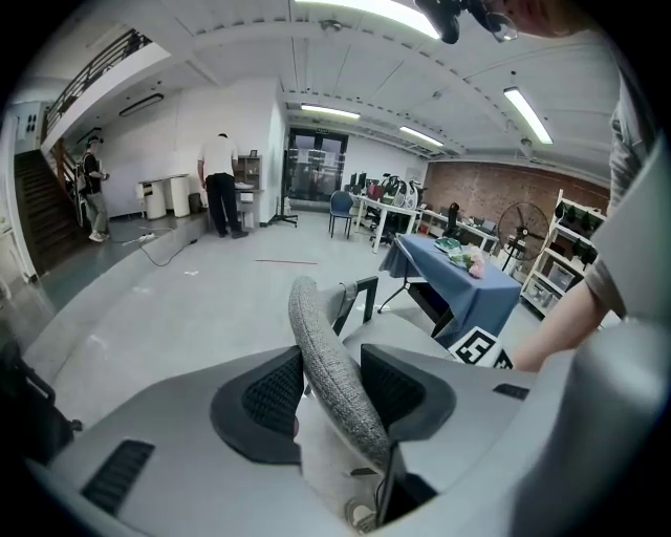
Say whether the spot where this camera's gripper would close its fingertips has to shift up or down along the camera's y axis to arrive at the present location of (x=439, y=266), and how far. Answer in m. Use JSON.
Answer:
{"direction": "up", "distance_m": 0.064}

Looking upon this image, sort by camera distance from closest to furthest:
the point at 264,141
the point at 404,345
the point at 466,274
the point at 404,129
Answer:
the point at 404,345 < the point at 466,274 < the point at 264,141 < the point at 404,129

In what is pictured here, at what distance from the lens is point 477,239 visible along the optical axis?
3.04 m

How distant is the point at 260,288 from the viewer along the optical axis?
1296 mm

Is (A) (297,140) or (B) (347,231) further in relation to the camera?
(A) (297,140)

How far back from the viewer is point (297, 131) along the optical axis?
3.83 m

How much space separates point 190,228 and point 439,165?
6662 millimetres

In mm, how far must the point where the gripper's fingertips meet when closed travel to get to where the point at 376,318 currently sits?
536

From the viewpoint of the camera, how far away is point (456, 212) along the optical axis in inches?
110.09

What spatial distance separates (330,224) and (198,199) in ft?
8.46

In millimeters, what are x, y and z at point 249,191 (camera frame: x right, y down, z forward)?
(-1300, -1226, 2180)

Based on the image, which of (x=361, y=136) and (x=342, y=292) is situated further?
(x=361, y=136)

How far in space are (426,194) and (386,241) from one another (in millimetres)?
3716

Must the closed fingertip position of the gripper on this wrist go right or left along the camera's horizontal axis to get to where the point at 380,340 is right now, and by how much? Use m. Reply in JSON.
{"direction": "right", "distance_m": 0.155}

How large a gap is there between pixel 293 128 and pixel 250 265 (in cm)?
474.7

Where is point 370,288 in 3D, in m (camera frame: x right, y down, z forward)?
(0.121, 0.062, 0.486)

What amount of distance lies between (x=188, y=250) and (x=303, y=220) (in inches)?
96.55

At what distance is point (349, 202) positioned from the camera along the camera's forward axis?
2.85m

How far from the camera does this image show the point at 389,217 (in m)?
2.37

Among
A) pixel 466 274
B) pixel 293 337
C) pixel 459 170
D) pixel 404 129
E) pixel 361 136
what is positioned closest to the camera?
pixel 466 274

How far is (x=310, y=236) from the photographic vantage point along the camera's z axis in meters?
2.66

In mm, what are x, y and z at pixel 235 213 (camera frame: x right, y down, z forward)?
(-1405, -816, 2035)

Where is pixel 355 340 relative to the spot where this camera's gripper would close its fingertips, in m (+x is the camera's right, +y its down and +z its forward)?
(0.072, 0.184, 0.388)

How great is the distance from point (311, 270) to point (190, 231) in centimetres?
195.0

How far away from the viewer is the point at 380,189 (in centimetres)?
220.3

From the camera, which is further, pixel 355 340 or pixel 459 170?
pixel 459 170

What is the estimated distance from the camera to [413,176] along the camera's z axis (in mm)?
4737
